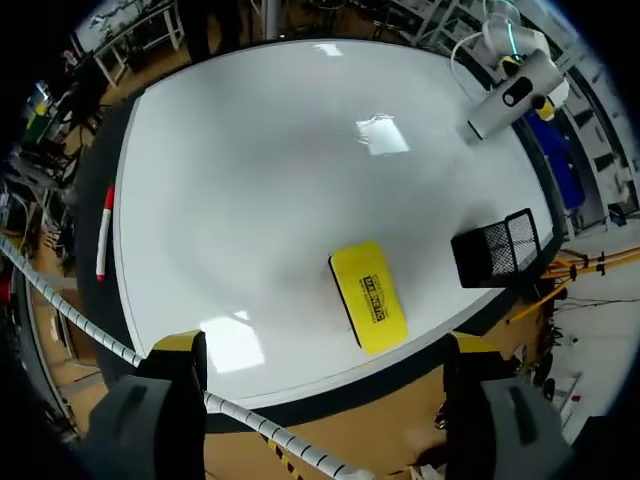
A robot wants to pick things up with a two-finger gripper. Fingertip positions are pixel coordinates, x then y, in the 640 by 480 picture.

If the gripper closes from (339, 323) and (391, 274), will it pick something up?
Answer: Yes

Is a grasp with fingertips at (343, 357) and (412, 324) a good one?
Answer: No

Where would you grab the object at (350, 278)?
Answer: [[334, 311], [396, 285]]

